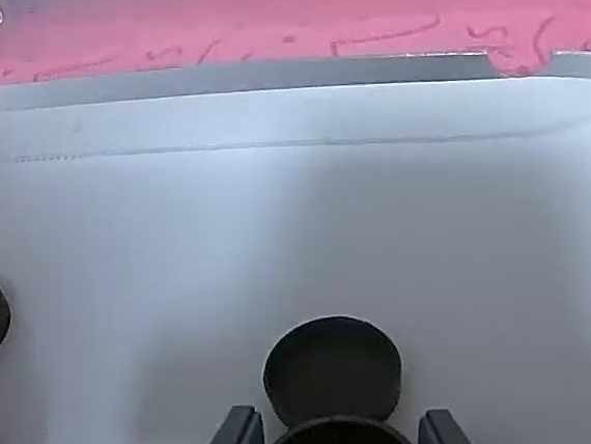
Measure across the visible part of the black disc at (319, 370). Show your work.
Physical size ≈ 3.3 cm
Opposite edges: (264, 374), (401, 366)
Size in pixels = √((401 − 264)² + (374 − 366)²) = 137 px
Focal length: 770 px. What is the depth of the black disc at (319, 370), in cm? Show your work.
Depth = focal length × physical size / size in pixels = 770 × 3.3 / 137 = 18.5 cm
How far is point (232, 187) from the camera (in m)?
0.240
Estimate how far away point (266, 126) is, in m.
0.247
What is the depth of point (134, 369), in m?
0.197
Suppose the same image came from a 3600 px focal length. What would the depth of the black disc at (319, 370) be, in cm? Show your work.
Depth = focal length × physical size / size in pixels = 3600 × 3.3 / 137 = 86.7 cm
